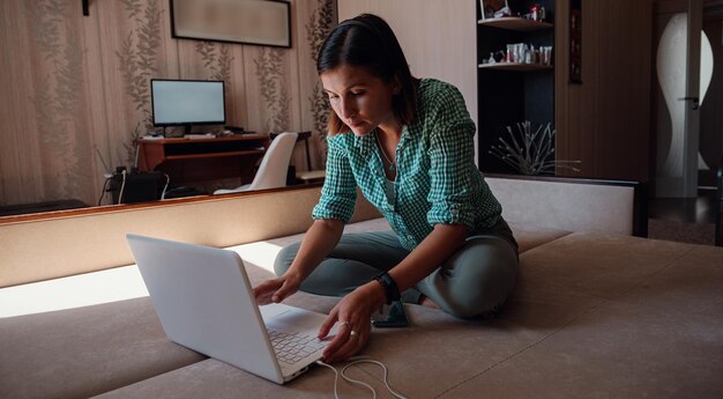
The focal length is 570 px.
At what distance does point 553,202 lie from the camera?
2281mm

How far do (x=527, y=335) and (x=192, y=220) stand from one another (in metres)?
1.27

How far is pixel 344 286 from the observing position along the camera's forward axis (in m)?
1.44

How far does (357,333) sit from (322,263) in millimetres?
439

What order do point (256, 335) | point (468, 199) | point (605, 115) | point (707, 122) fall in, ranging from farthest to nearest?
1. point (707, 122)
2. point (605, 115)
3. point (468, 199)
4. point (256, 335)

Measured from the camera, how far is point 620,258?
1.76 meters

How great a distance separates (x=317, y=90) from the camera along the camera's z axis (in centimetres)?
560

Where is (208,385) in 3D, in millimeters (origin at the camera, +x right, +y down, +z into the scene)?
(-261, 317, 976)

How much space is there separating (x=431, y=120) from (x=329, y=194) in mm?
328

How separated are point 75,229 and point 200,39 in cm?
335

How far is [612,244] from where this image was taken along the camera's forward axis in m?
1.93

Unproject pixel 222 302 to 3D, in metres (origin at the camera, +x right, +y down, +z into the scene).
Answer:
(-0.24, 0.17, 0.97)

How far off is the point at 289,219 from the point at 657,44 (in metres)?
4.80

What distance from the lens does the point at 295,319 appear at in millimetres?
1204

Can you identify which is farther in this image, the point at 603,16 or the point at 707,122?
the point at 707,122

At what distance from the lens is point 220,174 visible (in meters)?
4.90

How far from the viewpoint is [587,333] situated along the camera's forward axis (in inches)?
46.1

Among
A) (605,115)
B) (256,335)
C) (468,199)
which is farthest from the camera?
(605,115)

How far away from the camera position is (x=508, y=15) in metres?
3.67

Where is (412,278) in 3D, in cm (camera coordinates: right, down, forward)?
(10, 16, 115)

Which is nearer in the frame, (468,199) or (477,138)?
(468,199)

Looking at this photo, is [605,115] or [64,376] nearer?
[64,376]

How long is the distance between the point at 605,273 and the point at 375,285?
2.73 ft
